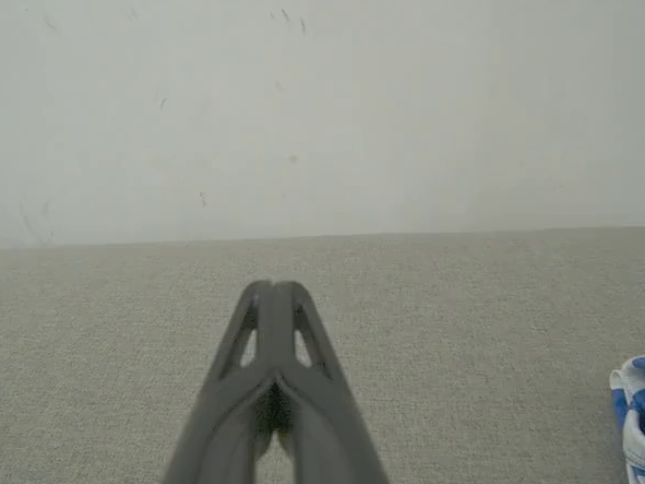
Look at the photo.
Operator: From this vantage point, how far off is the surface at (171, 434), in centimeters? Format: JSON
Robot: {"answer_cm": 29.0}
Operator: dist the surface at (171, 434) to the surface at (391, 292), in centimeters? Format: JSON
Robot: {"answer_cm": 19.8}
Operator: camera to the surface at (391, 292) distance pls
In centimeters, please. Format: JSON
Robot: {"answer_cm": 42.0}
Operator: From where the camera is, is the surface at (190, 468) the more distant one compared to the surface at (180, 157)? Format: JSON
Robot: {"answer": false}
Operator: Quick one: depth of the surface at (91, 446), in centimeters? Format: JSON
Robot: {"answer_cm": 28.7}
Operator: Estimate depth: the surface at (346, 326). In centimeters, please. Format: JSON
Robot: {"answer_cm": 37.5}
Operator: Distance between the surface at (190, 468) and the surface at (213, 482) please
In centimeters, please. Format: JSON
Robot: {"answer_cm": 0.4}
